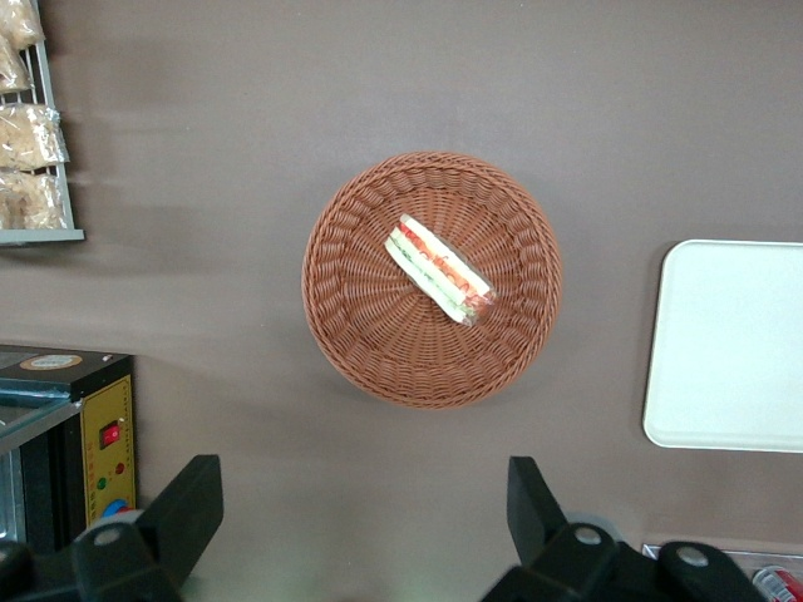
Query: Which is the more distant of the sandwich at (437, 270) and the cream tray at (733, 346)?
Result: cream tray
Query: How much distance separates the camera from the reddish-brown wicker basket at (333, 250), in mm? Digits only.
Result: 572
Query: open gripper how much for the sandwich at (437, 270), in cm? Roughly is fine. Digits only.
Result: 5
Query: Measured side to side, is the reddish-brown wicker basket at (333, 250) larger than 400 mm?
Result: Nope
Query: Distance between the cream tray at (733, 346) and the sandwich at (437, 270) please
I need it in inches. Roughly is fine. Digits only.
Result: 16
